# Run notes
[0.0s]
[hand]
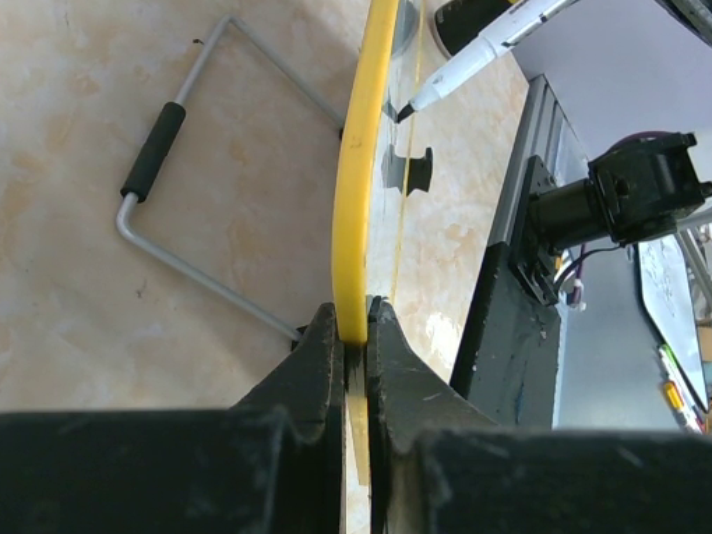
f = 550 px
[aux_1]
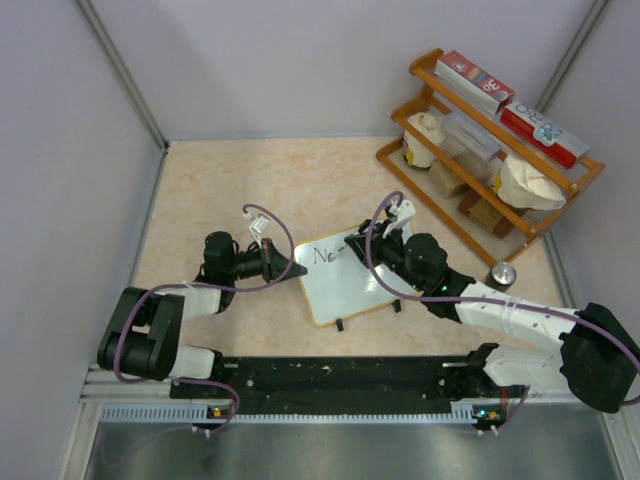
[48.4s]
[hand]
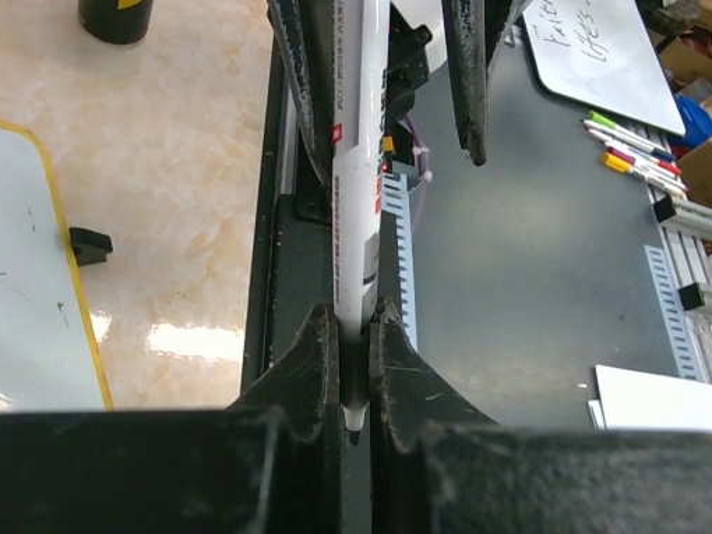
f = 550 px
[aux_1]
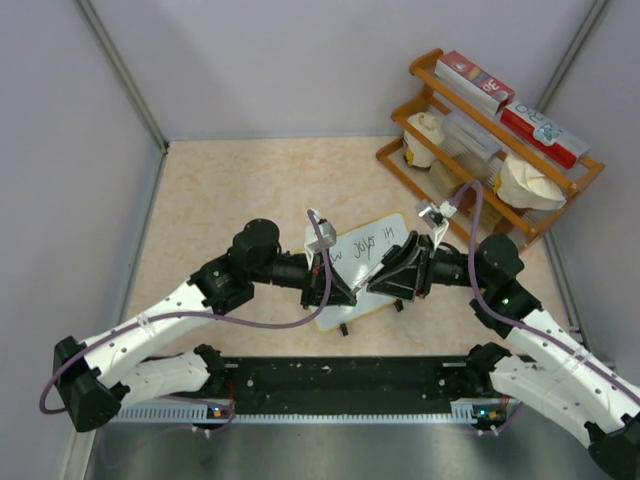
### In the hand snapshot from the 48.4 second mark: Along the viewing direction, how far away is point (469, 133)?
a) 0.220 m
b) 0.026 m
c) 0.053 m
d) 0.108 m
d

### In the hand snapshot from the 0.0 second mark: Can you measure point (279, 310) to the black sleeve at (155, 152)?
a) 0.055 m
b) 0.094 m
b

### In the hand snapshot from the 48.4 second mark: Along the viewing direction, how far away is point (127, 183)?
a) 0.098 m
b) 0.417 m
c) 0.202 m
b

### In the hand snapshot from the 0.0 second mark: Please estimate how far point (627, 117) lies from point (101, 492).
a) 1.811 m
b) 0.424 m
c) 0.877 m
c

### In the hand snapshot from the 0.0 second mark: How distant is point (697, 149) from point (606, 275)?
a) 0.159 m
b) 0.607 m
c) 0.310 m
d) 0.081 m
c

